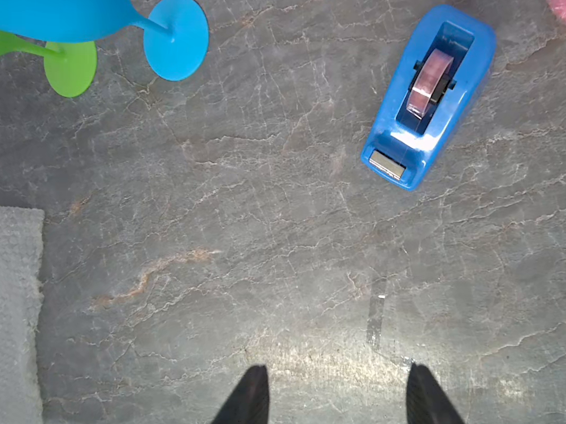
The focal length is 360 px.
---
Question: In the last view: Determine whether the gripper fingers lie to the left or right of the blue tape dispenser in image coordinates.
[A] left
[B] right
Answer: [A] left

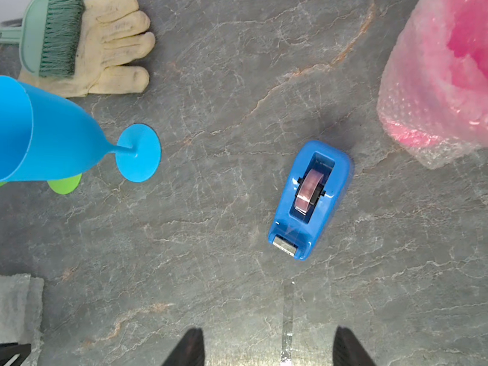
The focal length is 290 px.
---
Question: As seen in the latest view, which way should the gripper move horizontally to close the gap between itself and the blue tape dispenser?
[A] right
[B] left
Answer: [A] right

